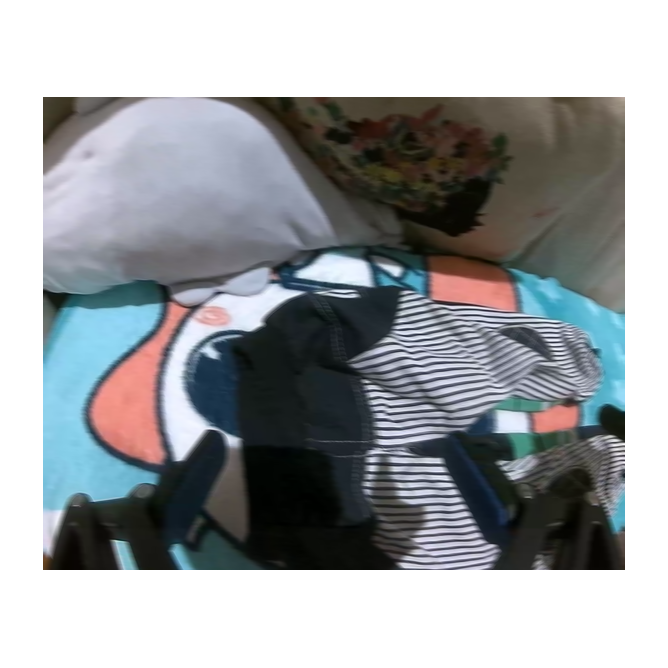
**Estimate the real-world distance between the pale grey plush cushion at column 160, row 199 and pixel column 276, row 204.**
9.4 centimeters.

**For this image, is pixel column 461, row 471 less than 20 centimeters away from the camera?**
Yep.

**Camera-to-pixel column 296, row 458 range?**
16.7 centimeters.

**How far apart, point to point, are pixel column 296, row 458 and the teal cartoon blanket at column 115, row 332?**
22.0 centimeters.

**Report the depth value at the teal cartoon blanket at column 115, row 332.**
21.2 centimeters.

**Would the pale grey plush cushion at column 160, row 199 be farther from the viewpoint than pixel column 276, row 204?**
Nope.

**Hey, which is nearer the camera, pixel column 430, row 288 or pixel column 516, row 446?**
Pixel column 516, row 446.

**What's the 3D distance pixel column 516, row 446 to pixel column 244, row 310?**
28.2 centimeters.

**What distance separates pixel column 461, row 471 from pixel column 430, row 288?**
22.1 centimeters.

